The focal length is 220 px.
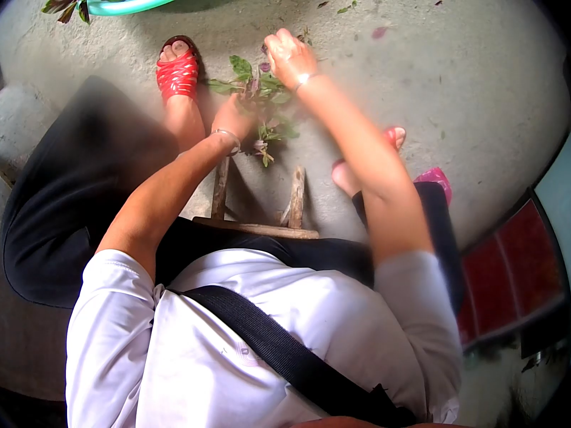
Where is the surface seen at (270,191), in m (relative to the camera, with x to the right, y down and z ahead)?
(-0.045, -0.067, 0.642)

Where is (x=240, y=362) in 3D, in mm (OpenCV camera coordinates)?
(-26, 92, 110)

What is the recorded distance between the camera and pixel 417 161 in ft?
1.88

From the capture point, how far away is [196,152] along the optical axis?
27.0 centimetres

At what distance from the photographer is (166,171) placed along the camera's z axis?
223 millimetres

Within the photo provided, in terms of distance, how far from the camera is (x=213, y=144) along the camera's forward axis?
29.7 cm

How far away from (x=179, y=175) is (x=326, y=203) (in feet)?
1.80

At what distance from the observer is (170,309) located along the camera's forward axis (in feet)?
0.45

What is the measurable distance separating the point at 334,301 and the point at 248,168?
465 mm

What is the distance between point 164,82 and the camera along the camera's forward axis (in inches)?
12.06

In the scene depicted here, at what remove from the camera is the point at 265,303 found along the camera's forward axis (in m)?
0.17

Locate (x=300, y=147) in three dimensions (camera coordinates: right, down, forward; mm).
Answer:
(39, -164, 521)

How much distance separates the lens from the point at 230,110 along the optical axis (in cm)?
34.3

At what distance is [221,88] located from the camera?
0.36m
